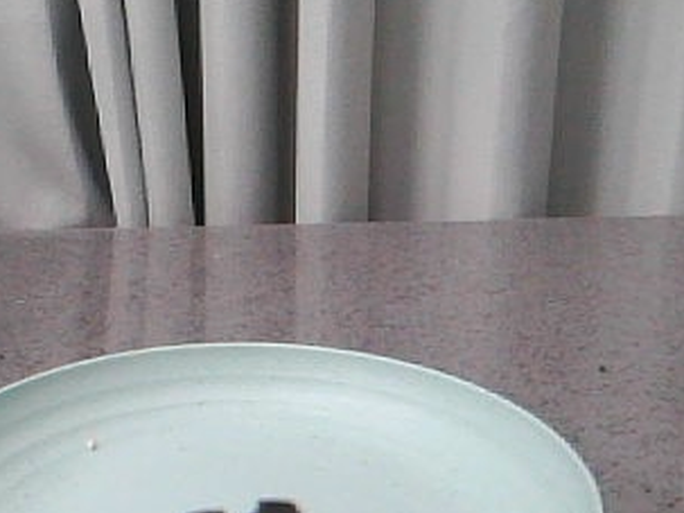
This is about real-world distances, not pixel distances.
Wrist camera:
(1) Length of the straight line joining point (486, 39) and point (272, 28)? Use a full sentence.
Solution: A string stretched from point (486, 39) to point (272, 28) would measure 13.1 cm.
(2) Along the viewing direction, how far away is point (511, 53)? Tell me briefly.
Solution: In camera coordinates, point (511, 53) has a depth of 68.8 cm.
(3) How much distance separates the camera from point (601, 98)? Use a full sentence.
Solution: In this image, the depth of point (601, 98) is roughly 72.1 cm.
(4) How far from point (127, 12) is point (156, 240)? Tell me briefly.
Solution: Point (156, 240) and point (127, 12) are 13.5 cm apart.
